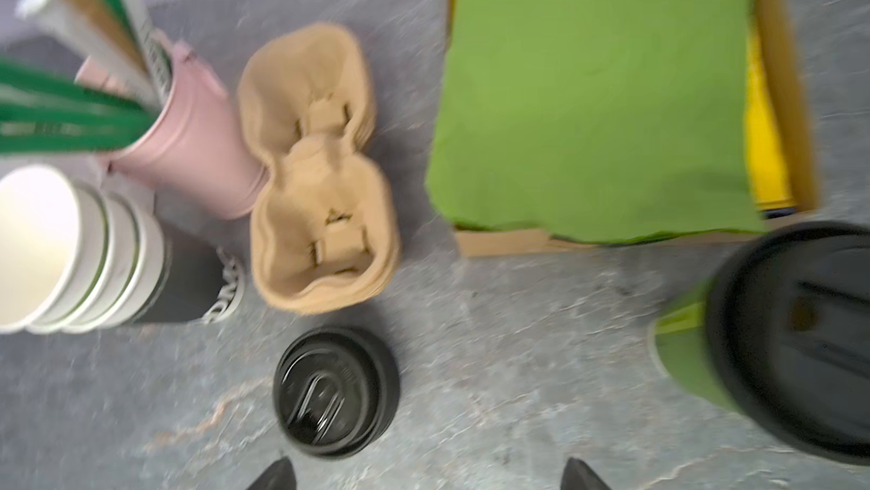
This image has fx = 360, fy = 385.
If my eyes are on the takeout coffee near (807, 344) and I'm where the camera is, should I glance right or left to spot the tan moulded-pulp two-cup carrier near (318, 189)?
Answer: left
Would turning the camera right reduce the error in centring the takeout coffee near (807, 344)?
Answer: yes
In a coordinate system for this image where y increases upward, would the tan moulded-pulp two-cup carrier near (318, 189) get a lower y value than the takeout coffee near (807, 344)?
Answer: no
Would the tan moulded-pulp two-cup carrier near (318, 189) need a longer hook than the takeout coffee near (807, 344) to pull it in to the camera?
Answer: yes
